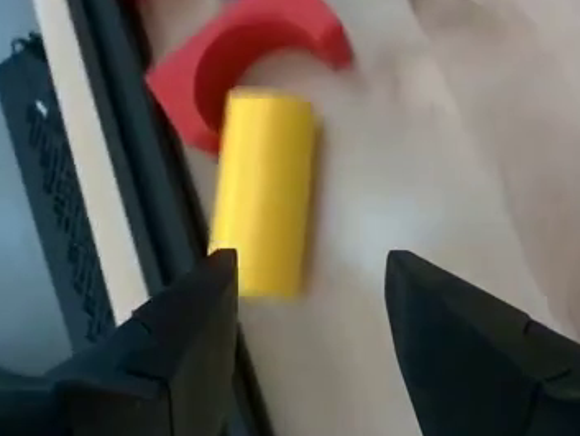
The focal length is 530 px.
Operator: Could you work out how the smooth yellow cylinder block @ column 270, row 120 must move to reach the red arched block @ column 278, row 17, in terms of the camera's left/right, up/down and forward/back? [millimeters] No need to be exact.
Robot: Right: 3 mm, then up: 32 mm, then forward: 3 mm
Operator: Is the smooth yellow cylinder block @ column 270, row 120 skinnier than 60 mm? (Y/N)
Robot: Y
